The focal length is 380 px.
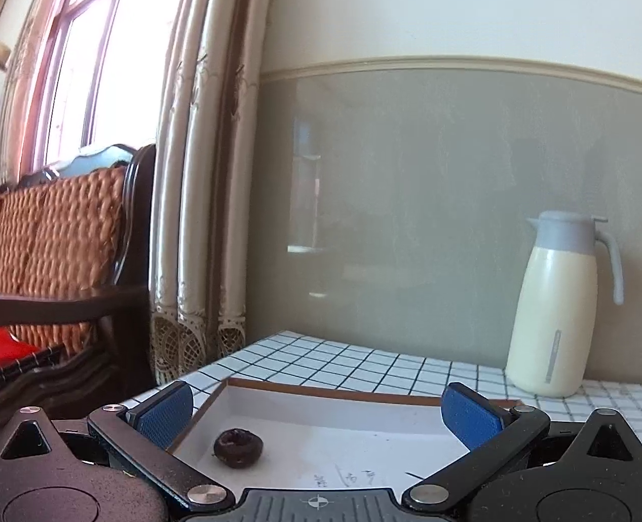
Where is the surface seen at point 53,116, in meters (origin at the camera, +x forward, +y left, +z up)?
(1.483, 1.352, 0.776)

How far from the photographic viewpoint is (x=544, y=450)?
79 millimetres

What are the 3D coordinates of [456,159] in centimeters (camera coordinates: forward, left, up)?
(63.8, -24.3, 18.6)

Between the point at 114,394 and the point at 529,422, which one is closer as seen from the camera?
the point at 529,422

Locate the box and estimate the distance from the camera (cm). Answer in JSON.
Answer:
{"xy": [319, 393], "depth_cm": 37.9}

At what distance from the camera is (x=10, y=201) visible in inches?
44.32

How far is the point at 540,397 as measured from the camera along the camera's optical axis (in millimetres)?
464

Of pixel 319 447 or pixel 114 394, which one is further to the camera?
pixel 114 394

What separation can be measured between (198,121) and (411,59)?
42.9 centimetres

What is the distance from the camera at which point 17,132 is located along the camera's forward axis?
132.6 centimetres

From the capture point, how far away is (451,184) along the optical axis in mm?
643

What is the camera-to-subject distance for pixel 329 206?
737 mm

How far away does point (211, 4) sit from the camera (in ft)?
2.157

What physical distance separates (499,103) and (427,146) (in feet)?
0.538

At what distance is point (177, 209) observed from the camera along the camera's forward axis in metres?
0.691

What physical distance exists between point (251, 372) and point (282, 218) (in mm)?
354

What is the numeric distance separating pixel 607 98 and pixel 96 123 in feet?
5.283
